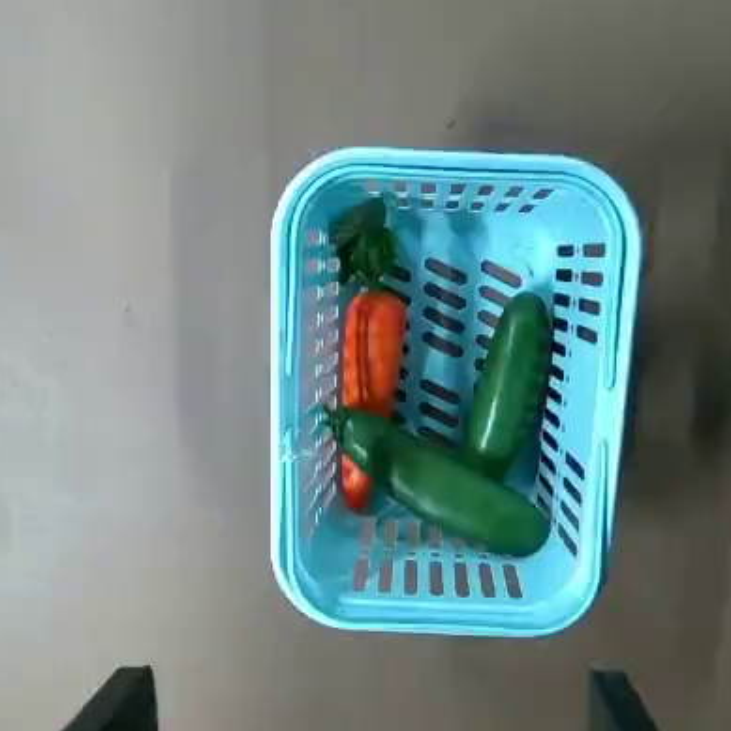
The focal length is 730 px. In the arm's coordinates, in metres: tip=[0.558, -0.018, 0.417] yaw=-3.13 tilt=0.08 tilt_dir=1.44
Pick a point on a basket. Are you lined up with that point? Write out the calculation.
Basket: at (453, 391)
Going straight down, the gripper lands at: (413, 384)
Offset right in the picture ~ 0.032 m
Offset up in the picture ~ -0.005 m
Picture right, in the arm's axes = (cos(yaw), sin(yaw)) = (cos(-3.13), sin(-3.13)) = (-1.000, -0.012)
Picture up, in the arm's axes = (-sin(yaw), cos(yaw)) = (0.012, -1.000)
Move = offset right * picture right + offset up * picture up = 0.032 * (-1.000, -0.012) + (-0.005) * (0.012, -1.000) = (-0.032, 0.005) m
Goal = tip + move = (0.558, -0.018) + (-0.032, 0.005) = (0.526, -0.013) m
Distance to move = sqrt((-0.032)**2 + 0.005**2) = 0.032 m
Lined up (within 0.02 m)? 0.032 >= 0.02, so no
